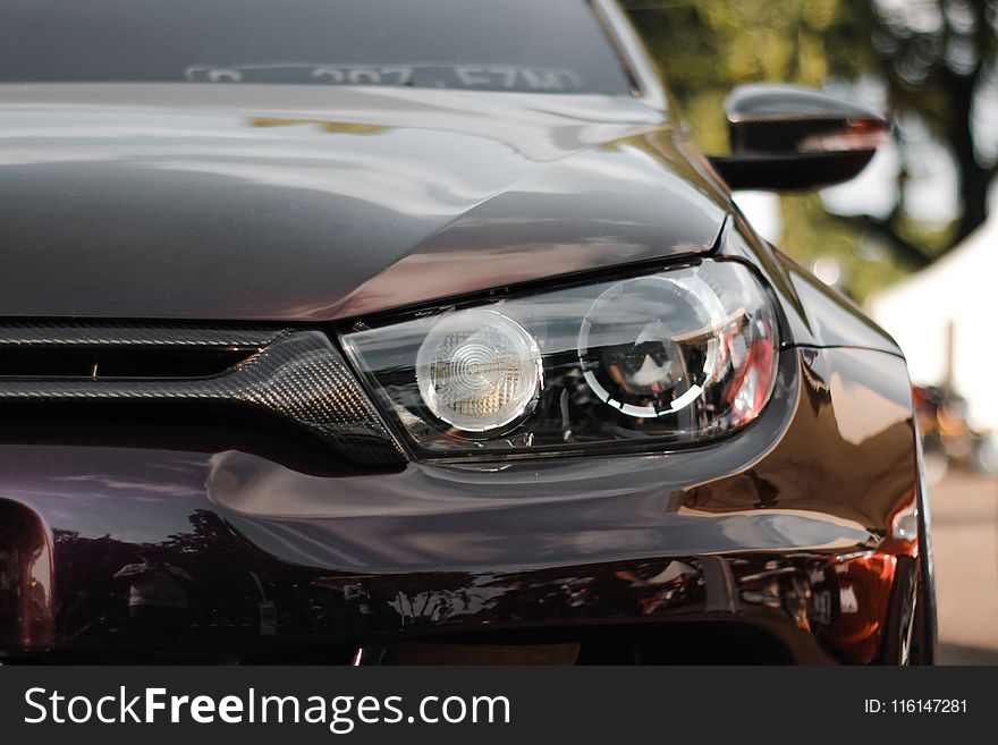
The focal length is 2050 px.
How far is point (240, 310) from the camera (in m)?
1.920
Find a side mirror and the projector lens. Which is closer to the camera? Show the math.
Side mirror: pixel (796, 137), depth ≈ 308.6 cm
Projector lens: pixel (652, 345), depth ≈ 197.9 cm
Compare the depths: 197.9 < 308.6
Answer: projector lens
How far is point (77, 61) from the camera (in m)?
2.806
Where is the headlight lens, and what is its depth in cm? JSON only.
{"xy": [582, 363], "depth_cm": 197.0}
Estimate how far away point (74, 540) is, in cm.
181.2
